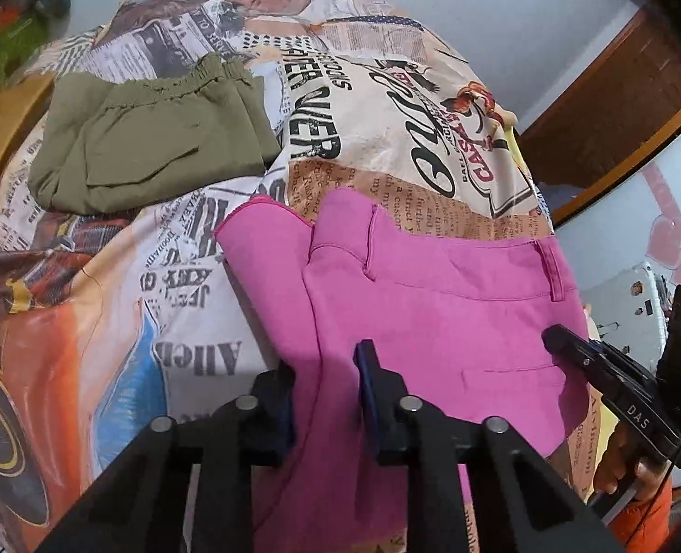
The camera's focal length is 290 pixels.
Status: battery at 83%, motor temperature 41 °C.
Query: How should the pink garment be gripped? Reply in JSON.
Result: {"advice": "Grip a layer of fabric gently but firmly, lift slowly, and avoid snagging the belt loops."}
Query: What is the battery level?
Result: The battery is at 83%.
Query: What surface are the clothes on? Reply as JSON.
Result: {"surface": "a bed-like surface with a newspaper-style printed cover"}
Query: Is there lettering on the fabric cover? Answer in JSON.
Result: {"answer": "yes"}
Query: So how far away from us is the folded olive garment at (152, 131) in this picture? Answer in a sentence.
Result: The depth is 20.5 centimeters.
